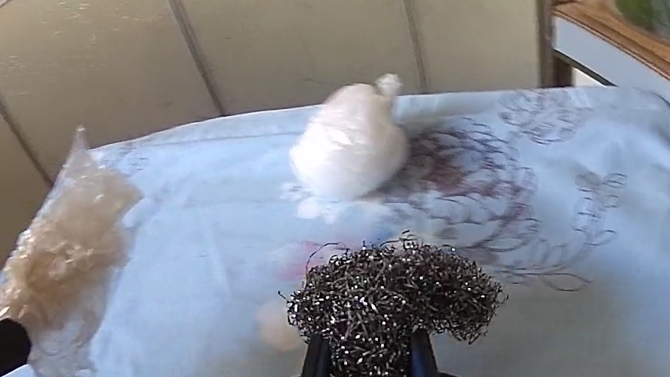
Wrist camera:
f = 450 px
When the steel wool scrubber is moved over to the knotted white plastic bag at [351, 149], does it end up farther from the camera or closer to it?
farther

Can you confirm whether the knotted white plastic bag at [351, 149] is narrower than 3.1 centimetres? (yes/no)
no

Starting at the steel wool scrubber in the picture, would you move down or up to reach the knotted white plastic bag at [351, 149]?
up

